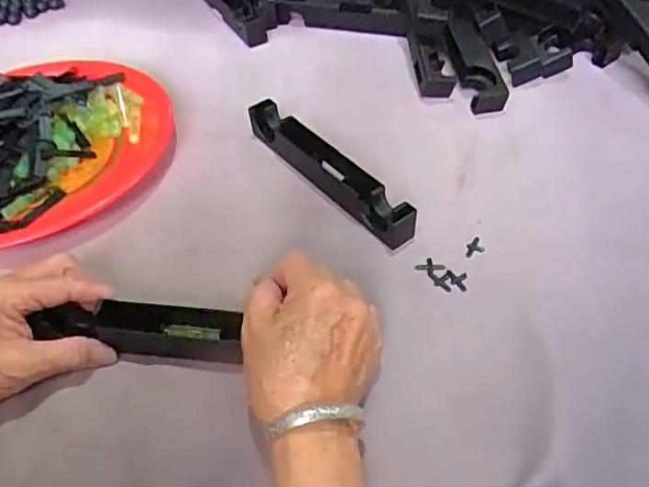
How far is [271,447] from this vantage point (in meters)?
0.299

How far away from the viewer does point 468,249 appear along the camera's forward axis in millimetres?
432

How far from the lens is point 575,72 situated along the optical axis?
58.5 centimetres

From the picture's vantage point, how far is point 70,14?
2.381 feet

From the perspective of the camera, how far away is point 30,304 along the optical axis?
0.372 meters

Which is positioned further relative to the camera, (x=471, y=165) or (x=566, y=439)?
(x=471, y=165)

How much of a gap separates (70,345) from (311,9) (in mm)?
476

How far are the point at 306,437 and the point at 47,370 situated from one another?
179mm

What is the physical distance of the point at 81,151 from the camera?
1.734ft

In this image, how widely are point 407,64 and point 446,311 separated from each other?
0.955ft

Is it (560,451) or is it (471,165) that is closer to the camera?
(560,451)

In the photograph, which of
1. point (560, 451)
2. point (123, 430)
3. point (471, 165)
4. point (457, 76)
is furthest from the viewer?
point (457, 76)

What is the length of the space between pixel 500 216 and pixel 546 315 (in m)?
0.091

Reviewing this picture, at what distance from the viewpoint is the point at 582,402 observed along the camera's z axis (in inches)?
13.96

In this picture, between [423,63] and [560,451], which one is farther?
[423,63]

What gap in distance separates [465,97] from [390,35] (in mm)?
148

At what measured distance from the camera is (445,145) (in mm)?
522

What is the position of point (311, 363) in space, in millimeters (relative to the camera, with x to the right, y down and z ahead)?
(-7, 66, 313)

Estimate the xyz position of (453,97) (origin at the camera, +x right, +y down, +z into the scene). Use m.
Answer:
(0.127, -0.144, 0.565)

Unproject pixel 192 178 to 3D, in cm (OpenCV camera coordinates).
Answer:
(-11.4, -5.6, 49.8)

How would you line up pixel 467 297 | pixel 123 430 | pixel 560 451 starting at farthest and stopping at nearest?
pixel 467 297 > pixel 123 430 > pixel 560 451

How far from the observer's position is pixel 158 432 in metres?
0.361

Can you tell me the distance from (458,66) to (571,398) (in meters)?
0.347
